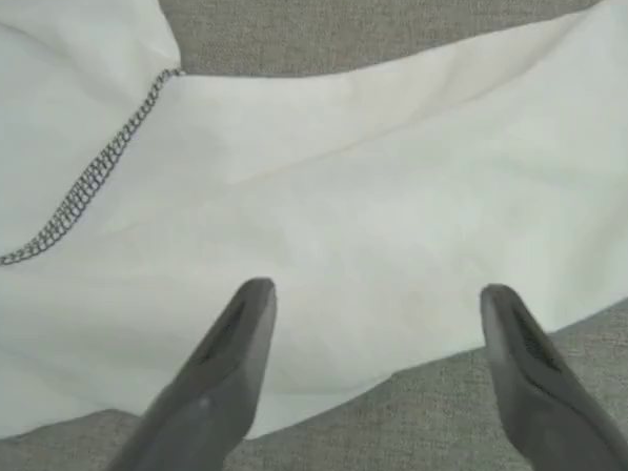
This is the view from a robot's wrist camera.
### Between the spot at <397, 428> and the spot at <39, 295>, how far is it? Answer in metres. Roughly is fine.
0.11 m

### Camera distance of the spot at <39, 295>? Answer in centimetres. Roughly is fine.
Around 15 cm.

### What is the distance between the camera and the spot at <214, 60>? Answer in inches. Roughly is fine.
Approximately 7 in.

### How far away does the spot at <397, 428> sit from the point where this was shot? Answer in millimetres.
Estimated at 143 mm.

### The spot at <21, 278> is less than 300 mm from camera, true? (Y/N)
Y.

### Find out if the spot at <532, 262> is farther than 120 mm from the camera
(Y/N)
Y.

